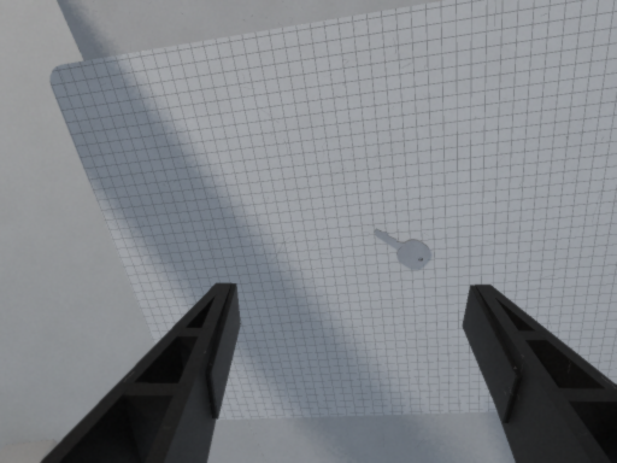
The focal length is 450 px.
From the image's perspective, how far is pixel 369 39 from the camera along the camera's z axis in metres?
0.307

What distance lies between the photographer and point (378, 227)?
373 mm

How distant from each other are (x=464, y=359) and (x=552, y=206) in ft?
0.546

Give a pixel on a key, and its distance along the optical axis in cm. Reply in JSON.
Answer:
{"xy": [406, 250], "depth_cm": 37.7}

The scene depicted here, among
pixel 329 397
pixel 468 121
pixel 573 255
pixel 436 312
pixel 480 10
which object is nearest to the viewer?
pixel 480 10

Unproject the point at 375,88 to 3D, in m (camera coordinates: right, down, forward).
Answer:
(0.047, -0.101, 0.322)

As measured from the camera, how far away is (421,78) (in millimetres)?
316

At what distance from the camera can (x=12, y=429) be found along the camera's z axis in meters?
1.621

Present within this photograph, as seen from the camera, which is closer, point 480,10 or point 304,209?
point 480,10

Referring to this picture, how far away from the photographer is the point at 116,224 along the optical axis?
396 mm

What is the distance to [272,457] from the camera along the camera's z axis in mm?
525

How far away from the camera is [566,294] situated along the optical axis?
38.6cm

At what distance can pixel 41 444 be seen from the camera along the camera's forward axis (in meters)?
1.614

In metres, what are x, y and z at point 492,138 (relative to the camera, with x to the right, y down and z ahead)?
(0.134, -0.068, 0.330)

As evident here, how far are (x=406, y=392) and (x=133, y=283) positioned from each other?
288mm

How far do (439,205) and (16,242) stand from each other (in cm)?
125.5

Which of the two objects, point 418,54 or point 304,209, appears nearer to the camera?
point 418,54

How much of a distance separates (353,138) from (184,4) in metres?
0.149
